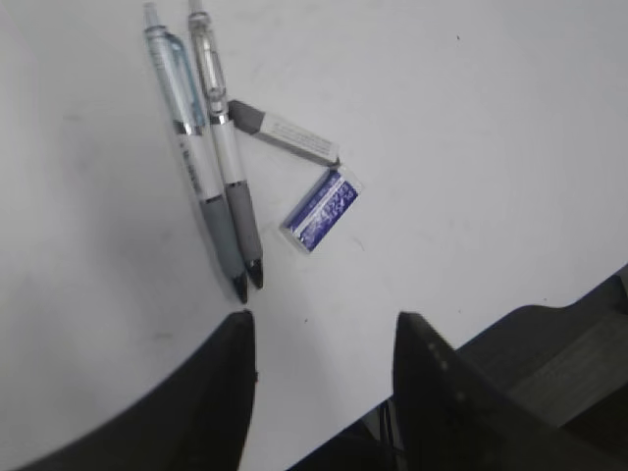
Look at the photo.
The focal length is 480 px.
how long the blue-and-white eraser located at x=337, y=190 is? Looks like 0.049 m.
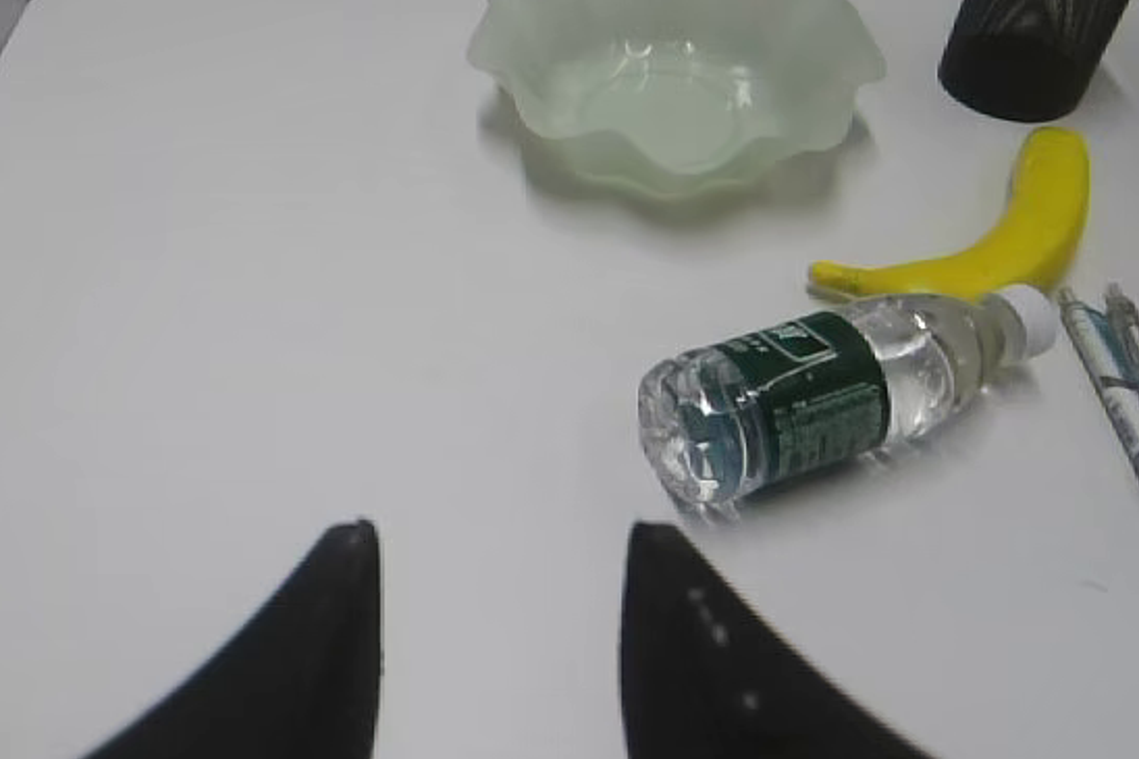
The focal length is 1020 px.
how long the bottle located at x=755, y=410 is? Looks like 0.181 m.
